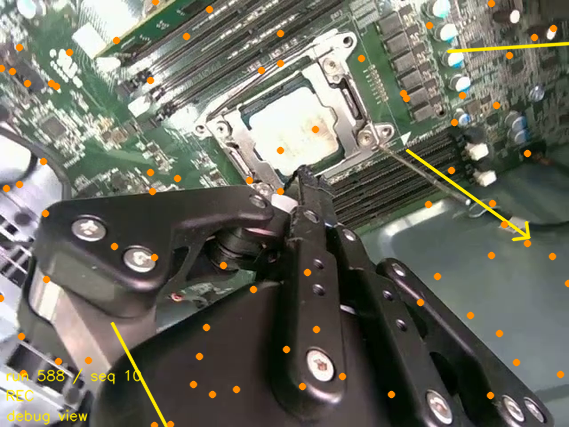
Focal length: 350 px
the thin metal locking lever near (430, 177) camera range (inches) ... 8.8
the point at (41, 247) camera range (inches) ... 2.6
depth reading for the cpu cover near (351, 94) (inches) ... 7.6
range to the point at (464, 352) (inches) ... 3.6
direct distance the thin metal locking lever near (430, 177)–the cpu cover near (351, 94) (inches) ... 3.0
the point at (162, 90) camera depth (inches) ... 7.5
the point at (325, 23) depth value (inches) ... 7.0
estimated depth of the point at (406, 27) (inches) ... 7.0
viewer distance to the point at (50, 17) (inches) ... 6.9
